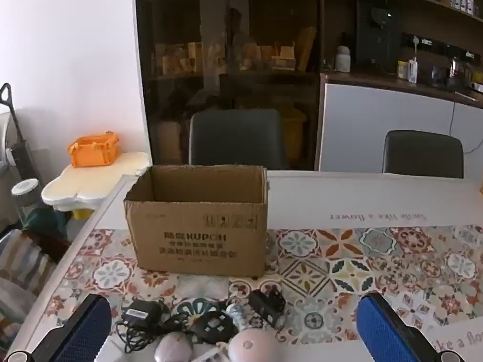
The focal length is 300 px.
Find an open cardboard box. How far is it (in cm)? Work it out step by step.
Position in the image: (199, 226)
Endpoints: (125, 218), (267, 221)
Size in pixels = √((267 − 125)² + (221 − 218)²) = 142 px
Real size ≈ 23.1 cm
Depth = focal length × real size ÷ size in pixels = 300 × 23.1 ÷ 142 = 48.8 cm
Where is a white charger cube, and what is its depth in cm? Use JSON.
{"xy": [110, 361], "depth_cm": 34.1}
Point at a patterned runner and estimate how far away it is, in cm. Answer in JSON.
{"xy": [373, 264], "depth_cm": 52.9}
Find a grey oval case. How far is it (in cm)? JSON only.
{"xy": [172, 351], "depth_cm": 36.3}
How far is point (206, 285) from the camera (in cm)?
50.6
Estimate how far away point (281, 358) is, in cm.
37.7
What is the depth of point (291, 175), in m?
0.868
